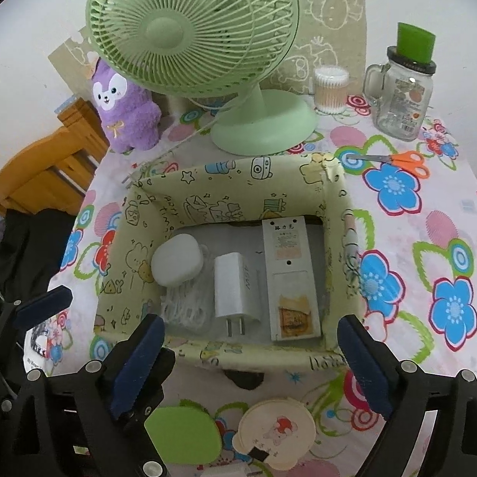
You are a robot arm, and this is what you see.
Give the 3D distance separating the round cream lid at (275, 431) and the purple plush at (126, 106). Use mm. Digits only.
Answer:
492
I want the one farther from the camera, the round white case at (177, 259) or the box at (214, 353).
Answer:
round white case
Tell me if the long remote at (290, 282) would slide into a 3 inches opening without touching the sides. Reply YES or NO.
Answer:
YES
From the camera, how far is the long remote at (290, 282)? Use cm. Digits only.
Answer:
20.7
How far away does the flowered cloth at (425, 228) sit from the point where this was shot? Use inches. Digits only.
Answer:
8.8
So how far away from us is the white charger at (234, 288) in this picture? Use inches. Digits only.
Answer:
7.6
